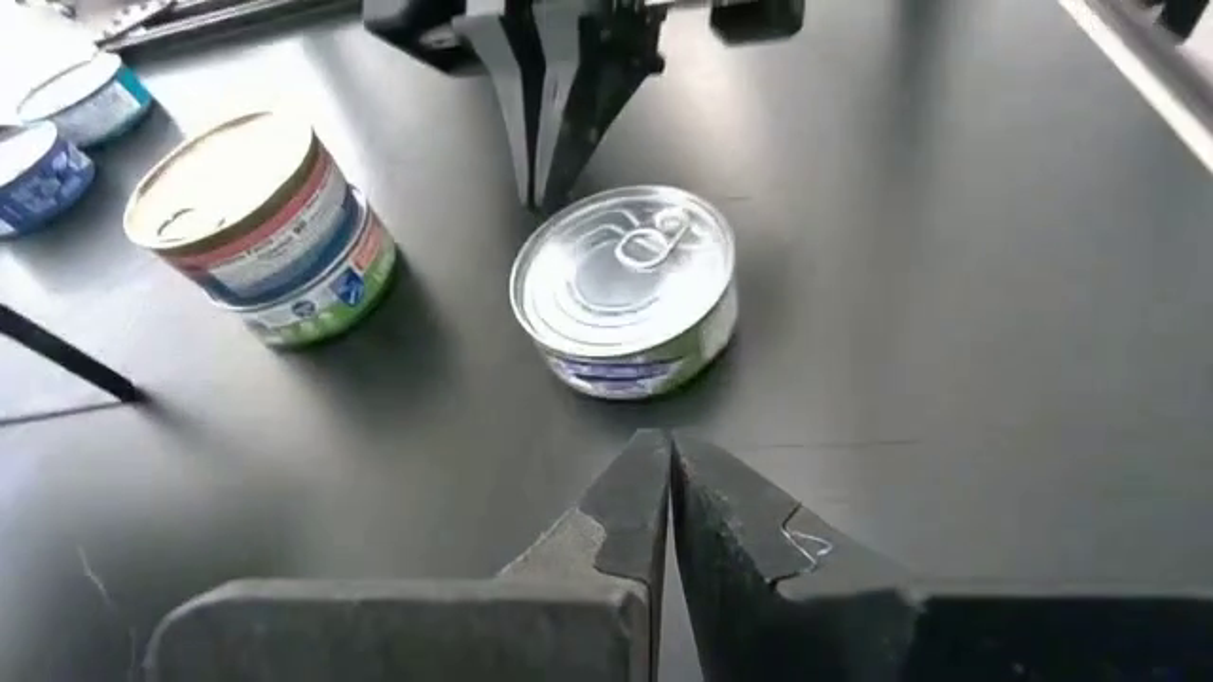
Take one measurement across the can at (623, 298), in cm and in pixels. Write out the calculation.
True size ~ 8.1 cm
Endpoints: (623, 188), (623, 398)
Size in the image = 398 - 188 = 210 px
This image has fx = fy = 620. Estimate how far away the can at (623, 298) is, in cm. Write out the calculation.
Depth = focal length * true size / size in the image = 620 * 8.1 / 210 = 23.9 cm
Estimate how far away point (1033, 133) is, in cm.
26.9
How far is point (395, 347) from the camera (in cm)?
28.0
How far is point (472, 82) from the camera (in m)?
0.402
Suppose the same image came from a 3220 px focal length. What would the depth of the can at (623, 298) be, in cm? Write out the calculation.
Depth = focal length * true size / size in the image = 3220 * 8.1 / 210 = 124.2 cm
